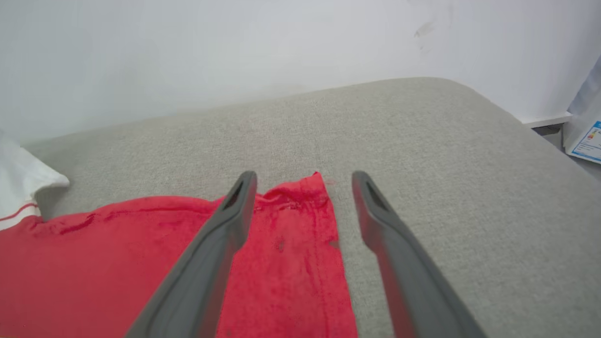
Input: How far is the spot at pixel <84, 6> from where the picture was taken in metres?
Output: 0.411 metres
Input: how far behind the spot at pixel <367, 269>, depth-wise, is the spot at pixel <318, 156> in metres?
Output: 0.087 metres
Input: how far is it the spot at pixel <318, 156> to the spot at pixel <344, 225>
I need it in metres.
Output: 0.086 metres
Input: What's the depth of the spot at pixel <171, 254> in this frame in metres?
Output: 0.184 metres
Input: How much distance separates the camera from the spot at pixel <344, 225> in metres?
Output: 0.191 metres
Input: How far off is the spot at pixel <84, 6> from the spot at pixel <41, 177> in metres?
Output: 0.359 metres
